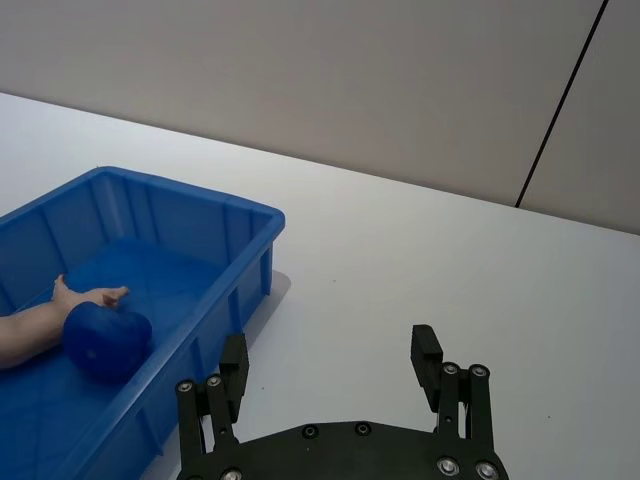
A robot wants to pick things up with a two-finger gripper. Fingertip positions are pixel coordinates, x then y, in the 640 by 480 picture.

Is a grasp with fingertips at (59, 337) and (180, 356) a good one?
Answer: No

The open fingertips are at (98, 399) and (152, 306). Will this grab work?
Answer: Yes

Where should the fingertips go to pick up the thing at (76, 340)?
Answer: [[50, 372], [166, 322]]

